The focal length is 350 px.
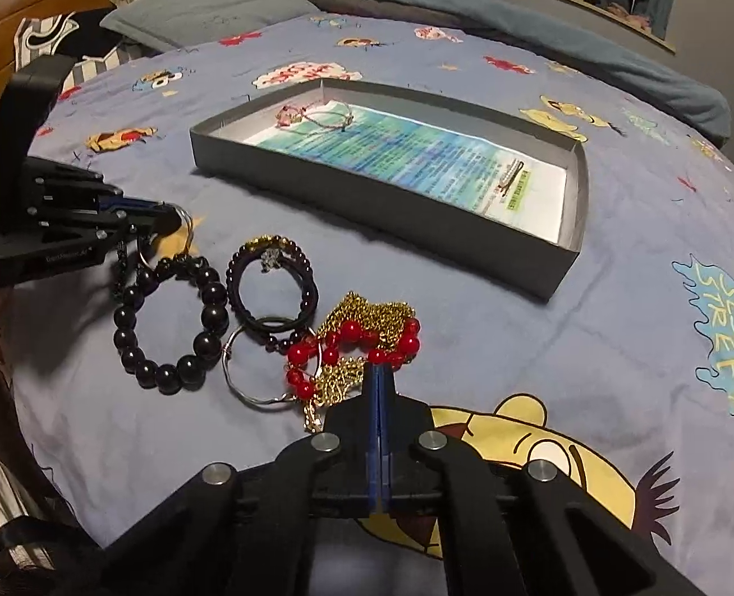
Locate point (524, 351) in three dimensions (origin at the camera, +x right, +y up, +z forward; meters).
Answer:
(0.074, -0.025, 0.149)

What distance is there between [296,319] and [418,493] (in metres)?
0.110

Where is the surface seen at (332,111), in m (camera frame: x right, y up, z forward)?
(-0.039, 0.203, 0.337)

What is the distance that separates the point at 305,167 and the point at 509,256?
0.129 m

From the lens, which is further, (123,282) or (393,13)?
(393,13)

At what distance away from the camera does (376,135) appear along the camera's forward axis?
0.978 ft

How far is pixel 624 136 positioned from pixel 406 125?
393mm

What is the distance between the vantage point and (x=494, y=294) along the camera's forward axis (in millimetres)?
171

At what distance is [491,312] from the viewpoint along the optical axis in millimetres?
164

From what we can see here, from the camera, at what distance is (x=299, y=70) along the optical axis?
0.454 metres

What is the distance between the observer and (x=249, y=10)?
736mm

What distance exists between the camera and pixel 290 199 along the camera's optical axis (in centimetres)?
22.4

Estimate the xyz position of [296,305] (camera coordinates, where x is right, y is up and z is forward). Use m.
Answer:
(-0.036, -0.004, 0.171)

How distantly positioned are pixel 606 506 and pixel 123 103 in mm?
738

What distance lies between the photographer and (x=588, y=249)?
0.201 metres

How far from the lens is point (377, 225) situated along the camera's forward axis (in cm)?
20.0

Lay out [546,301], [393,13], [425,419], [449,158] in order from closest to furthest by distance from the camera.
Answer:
[425,419]
[546,301]
[449,158]
[393,13]

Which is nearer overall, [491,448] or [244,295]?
[491,448]

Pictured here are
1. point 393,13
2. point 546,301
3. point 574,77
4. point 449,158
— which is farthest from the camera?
point 393,13

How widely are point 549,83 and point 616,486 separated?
2.444ft

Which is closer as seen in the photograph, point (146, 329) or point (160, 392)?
point (160, 392)

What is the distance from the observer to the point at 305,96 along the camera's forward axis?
1.107 feet

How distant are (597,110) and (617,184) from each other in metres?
0.351
